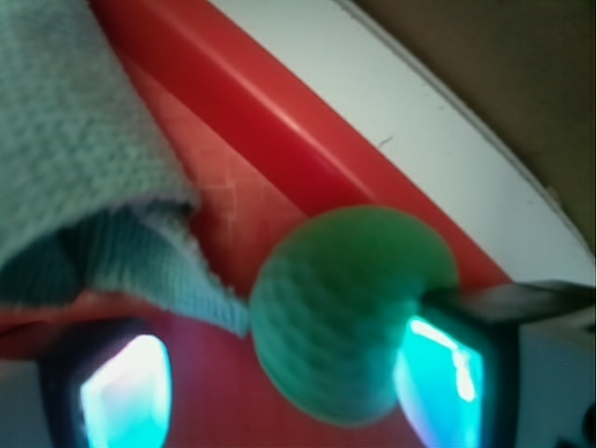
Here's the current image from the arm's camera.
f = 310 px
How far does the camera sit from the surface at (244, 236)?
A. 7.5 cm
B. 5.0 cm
A
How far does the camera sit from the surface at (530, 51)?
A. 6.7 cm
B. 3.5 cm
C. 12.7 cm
A
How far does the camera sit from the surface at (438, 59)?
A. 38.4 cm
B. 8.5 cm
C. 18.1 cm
B
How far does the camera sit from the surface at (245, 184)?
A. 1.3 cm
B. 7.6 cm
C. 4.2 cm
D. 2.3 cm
B
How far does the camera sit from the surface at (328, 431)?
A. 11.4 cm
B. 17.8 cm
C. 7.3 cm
C
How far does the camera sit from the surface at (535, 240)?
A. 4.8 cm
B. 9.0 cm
B
